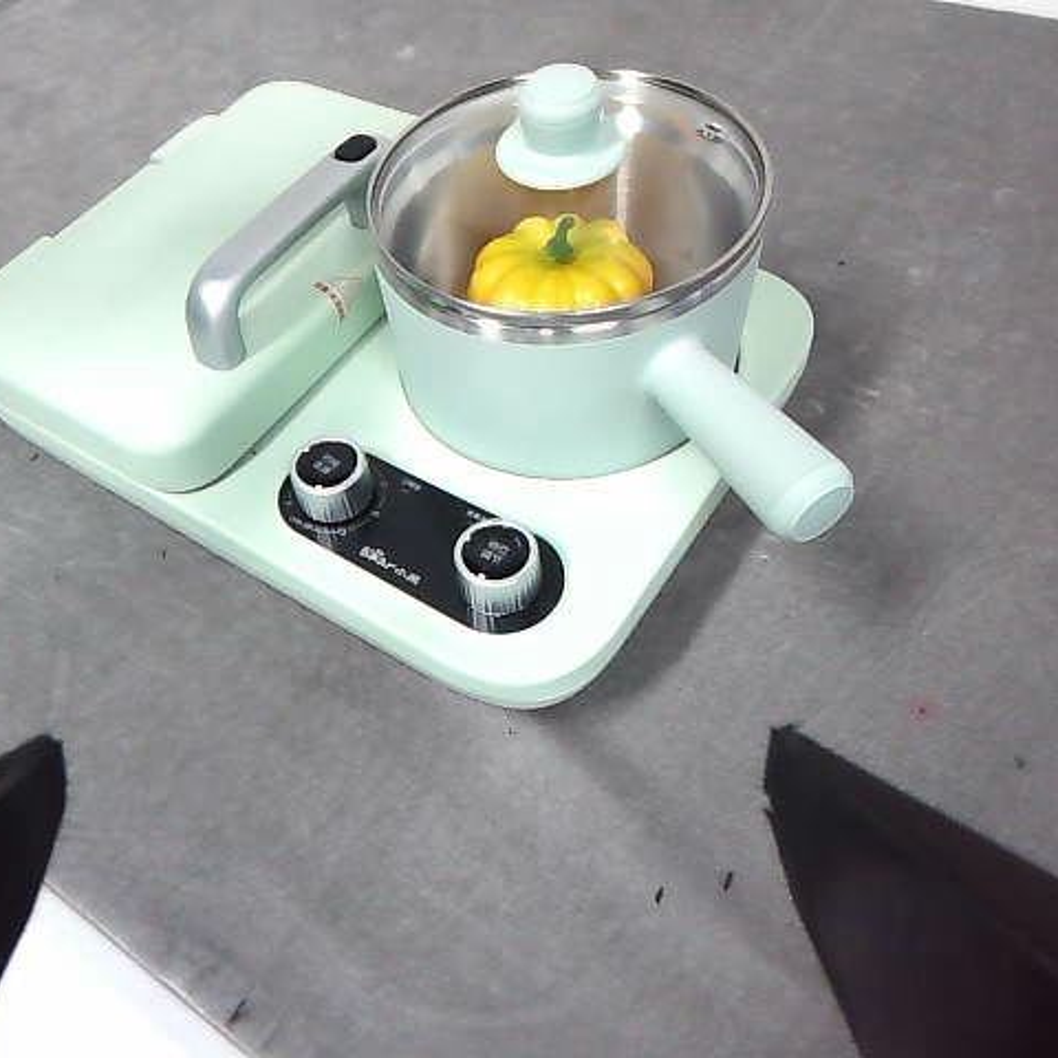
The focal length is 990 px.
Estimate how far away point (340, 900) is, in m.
0.381
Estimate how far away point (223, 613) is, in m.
0.465
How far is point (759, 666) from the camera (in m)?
0.418
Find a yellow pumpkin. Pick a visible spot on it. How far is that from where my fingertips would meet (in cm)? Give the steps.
Where the fingertips would meet: at (422, 765), depth ~ 12.3 cm
Yellow pumpkin: at (565, 263), depth ~ 42.3 cm
Forward = object depth - fingertip depth = 42.3 - 12.3 = 30.0 cm
Right of the fingertips ~ 6.3 cm
Down from the fingertips ~ -14.2 cm
Straight-line distance = sqrt(forward**2 + right**2 + down**2) = sqrt(30.0**2 + 6.3**2 + (-14.2)**2) = 33.8 cm
